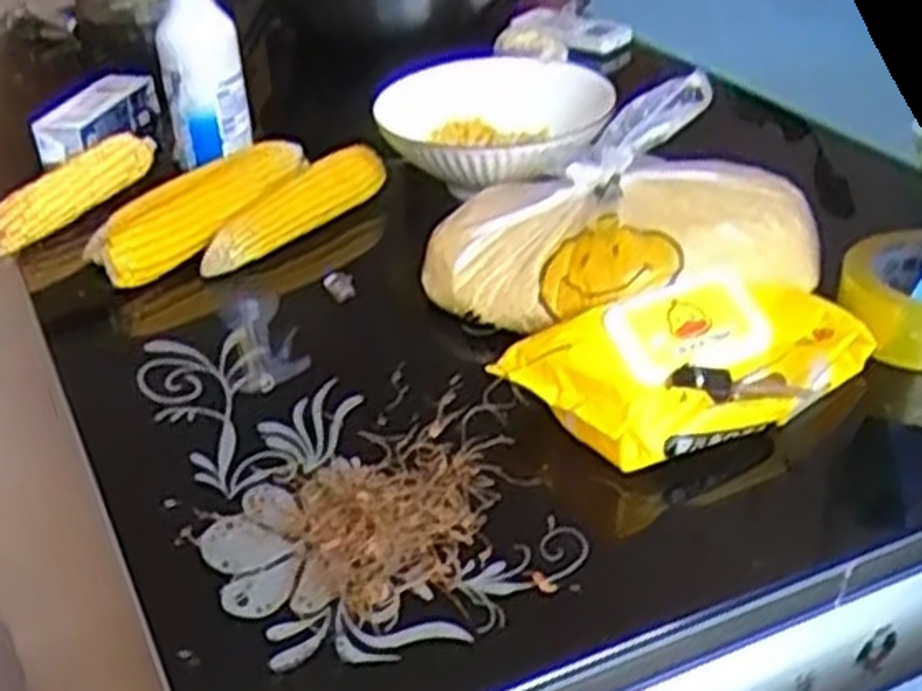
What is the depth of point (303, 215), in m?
0.855
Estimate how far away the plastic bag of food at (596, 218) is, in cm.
74.0
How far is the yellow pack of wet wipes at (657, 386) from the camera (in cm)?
65.3
